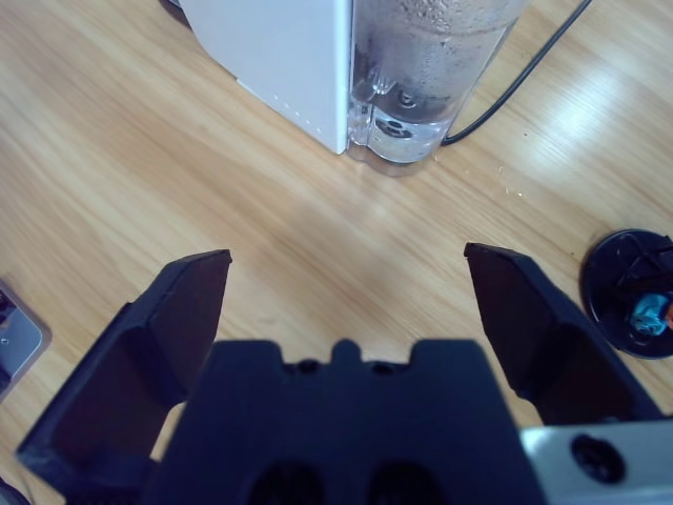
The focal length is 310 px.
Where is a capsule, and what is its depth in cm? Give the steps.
Location: (652, 314)
Edge pixels: (647, 335), (649, 294)
Size in the image = √((649 − 647)² + (335 − 294)²) = 41 px
Actual size ≈ 3.1 cm
Distance from the camera = focal length × actual size / size in the image = 310 × 3.1 / 41 = 23.4 cm
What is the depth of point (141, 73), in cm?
29.7
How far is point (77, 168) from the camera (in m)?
0.277
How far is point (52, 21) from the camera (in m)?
0.309
